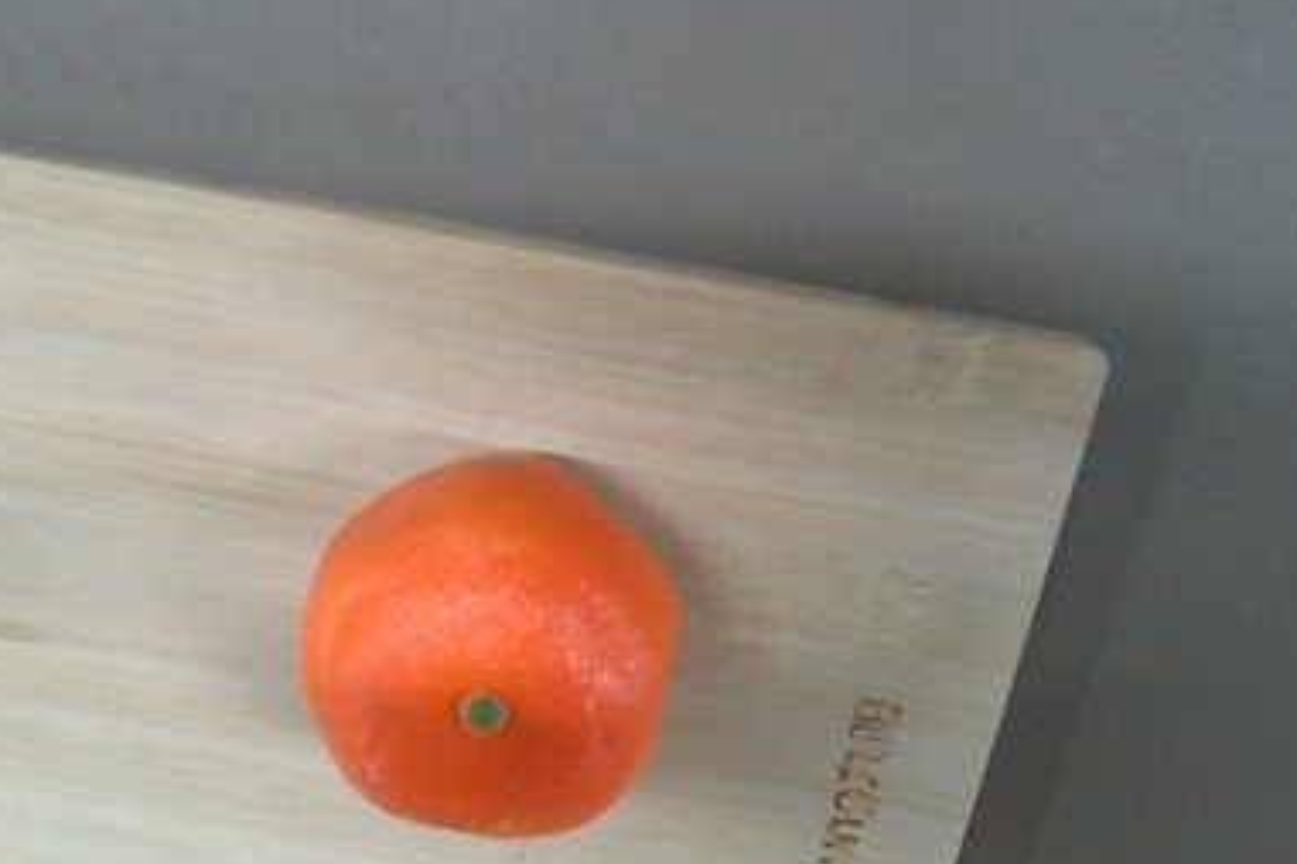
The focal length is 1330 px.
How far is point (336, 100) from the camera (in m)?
0.281
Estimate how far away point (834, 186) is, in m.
0.277
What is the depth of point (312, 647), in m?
0.254
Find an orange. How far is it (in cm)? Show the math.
Pixel: (489, 619)
Opposite edges: (450, 828), (525, 456)
Span in pixels = sqrt((525 - 450)**2 + (828 - 456)**2) = 379 px
True span ~ 7.5 cm
Distance = focal length * true span / span in pixels = 1330 * 7.5 / 379 = 26.3 cm
